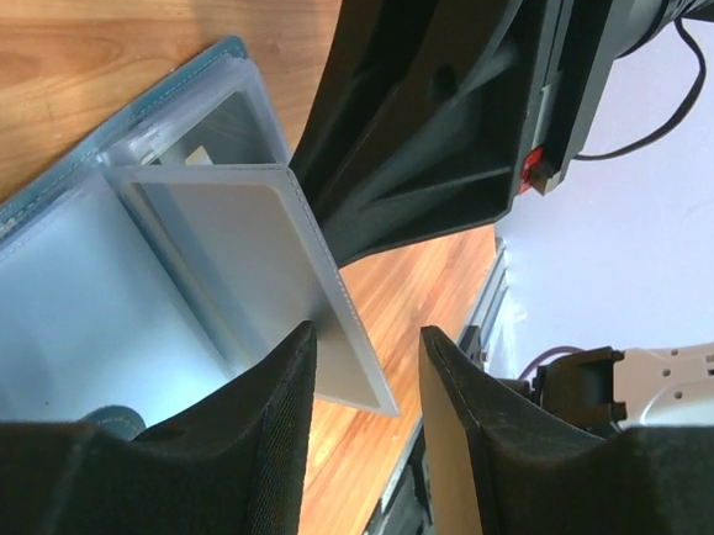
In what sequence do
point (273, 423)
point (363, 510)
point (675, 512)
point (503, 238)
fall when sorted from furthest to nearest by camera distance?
point (503, 238), point (363, 510), point (273, 423), point (675, 512)

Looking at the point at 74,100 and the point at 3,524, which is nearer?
the point at 3,524

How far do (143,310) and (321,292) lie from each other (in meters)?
0.053

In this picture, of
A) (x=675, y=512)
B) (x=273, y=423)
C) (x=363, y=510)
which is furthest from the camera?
(x=363, y=510)

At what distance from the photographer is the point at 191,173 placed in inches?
4.85

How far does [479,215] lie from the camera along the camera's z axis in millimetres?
180

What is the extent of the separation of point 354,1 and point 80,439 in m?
0.143

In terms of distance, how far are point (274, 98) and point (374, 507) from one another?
0.790 ft

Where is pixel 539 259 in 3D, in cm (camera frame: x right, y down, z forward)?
(24.8, -1.1, 71.7)

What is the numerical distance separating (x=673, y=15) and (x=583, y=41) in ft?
0.161

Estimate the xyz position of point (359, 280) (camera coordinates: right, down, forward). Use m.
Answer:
(0.002, 0.007, 0.303)

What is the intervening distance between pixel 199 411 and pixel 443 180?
0.106m

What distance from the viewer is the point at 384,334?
0.335 meters

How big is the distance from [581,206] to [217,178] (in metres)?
0.635

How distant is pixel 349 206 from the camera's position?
0.156 m

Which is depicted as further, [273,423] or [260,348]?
[260,348]

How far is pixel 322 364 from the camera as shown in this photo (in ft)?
0.513

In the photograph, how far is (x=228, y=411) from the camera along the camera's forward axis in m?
0.086

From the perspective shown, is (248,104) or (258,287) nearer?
(258,287)

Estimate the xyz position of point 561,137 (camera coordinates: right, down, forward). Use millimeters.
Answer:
(64, -41, 165)

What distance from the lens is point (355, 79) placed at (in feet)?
0.501

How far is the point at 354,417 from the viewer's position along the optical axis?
11.69 inches

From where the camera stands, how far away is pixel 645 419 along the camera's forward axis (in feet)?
1.163
